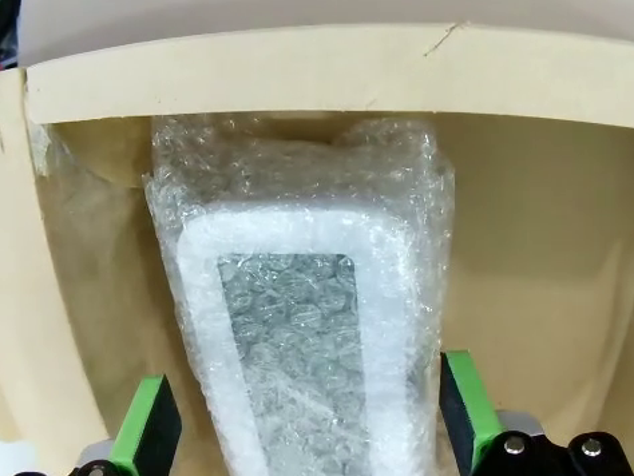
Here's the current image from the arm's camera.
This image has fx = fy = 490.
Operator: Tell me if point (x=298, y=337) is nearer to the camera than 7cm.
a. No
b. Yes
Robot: a
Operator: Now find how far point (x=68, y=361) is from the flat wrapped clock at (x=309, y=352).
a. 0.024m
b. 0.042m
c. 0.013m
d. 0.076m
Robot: d
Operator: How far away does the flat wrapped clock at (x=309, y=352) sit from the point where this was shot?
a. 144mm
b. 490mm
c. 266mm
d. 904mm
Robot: a
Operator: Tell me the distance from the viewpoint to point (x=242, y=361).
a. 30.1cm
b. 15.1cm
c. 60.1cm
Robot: b
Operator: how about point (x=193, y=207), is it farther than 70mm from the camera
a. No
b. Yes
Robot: b
